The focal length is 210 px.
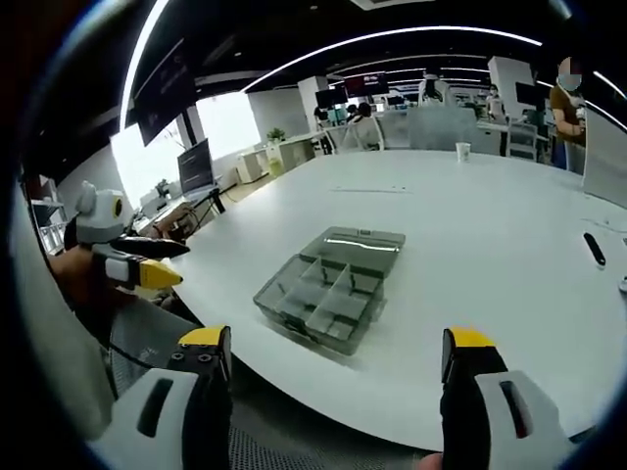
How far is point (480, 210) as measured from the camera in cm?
41.2

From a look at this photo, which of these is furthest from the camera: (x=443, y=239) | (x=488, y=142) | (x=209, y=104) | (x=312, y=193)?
(x=209, y=104)

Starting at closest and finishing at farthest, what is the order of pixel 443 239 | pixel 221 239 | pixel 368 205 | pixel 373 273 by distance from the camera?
pixel 373 273
pixel 443 239
pixel 368 205
pixel 221 239

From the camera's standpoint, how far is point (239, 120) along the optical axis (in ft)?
14.009

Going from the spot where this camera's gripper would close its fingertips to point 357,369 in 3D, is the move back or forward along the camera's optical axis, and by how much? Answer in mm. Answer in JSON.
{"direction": "forward", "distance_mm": 83}

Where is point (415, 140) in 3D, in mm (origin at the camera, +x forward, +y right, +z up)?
(1107, 541, 615)

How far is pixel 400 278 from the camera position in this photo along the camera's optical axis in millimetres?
318

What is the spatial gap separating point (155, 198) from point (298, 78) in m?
5.358

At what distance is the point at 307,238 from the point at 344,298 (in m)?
0.212

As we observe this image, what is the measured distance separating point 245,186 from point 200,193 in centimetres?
403.0

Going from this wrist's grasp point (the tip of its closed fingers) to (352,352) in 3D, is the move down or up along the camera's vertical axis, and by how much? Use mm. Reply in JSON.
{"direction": "down", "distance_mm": 87}

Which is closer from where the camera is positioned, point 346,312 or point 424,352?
point 424,352

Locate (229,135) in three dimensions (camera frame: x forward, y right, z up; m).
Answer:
(4.196, -2.423, 2.537)

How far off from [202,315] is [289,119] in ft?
21.006

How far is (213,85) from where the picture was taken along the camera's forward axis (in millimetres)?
3249

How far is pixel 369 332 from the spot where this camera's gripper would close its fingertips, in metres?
0.148

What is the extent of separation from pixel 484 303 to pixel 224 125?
547.1 centimetres

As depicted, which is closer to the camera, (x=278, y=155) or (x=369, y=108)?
(x=369, y=108)

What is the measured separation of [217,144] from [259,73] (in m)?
2.056

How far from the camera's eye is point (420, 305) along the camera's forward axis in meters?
0.264

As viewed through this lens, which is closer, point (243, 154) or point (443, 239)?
point (443, 239)

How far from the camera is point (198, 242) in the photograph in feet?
2.117

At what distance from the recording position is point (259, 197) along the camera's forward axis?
2.909 ft

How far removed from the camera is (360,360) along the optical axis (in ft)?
0.722

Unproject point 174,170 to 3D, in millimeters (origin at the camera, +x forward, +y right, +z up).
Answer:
(3186, -3127, 1391)

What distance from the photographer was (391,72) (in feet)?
14.123

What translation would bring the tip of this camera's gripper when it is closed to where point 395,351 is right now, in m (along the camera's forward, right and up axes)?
(0.091, 0.070, -0.082)
